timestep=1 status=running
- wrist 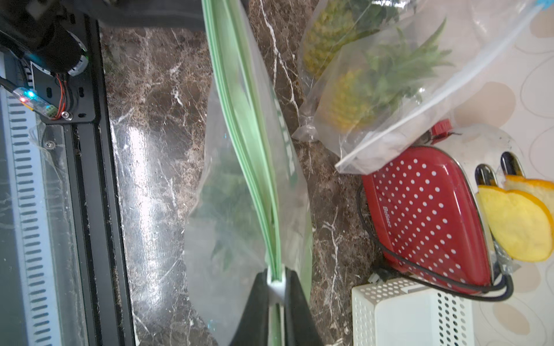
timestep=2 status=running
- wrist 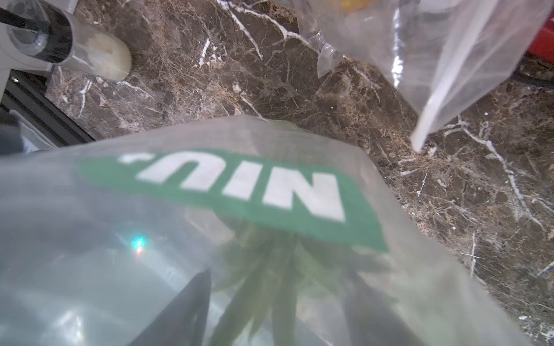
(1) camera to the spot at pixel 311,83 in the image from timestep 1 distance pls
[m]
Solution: Roughly 0.399 metres.
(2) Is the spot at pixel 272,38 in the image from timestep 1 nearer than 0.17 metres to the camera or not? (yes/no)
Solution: No.
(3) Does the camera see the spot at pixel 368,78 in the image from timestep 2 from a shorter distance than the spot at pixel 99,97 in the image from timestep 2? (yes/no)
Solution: Yes.
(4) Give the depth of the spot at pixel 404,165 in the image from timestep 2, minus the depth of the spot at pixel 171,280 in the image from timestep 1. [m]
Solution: -0.051 metres.
